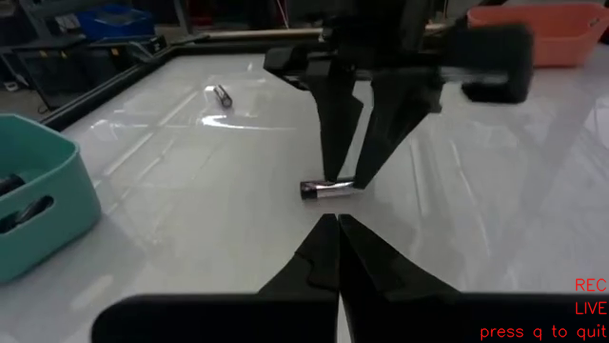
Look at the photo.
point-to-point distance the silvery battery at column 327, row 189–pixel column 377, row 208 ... 0.041m
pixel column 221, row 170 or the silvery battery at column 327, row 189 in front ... the silvery battery at column 327, row 189
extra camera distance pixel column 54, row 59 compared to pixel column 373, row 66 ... 2.022m
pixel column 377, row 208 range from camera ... 0.237m
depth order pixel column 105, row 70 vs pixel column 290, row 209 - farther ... pixel column 105, row 70
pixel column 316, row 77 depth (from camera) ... 0.218m
